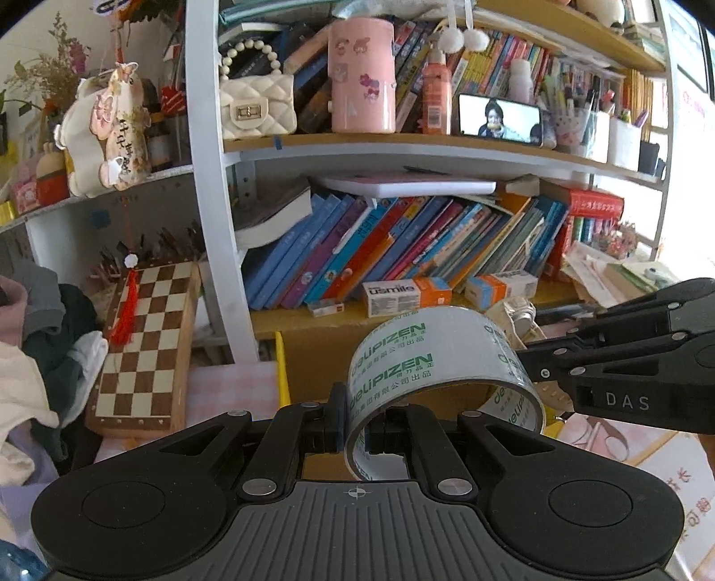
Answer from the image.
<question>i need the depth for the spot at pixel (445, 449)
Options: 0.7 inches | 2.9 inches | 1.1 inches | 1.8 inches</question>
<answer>2.9 inches</answer>
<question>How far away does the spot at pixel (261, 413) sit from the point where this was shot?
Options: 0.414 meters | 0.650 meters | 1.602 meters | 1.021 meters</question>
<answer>0.414 meters</answer>
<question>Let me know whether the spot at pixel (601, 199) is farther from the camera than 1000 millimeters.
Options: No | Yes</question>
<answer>No</answer>
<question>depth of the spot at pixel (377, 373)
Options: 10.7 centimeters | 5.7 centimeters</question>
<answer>10.7 centimeters</answer>
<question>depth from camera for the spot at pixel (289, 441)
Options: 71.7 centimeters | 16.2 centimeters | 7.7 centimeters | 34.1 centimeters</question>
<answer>7.7 centimeters</answer>
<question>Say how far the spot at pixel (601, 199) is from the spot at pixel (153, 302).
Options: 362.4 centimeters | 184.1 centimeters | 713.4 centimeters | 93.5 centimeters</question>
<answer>93.5 centimeters</answer>
